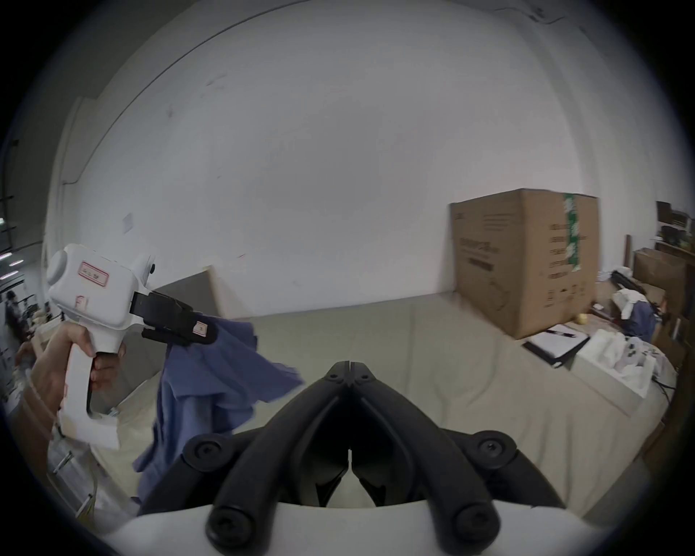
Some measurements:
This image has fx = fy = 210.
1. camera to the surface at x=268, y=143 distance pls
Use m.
1.007
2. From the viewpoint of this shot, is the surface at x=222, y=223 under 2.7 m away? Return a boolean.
true
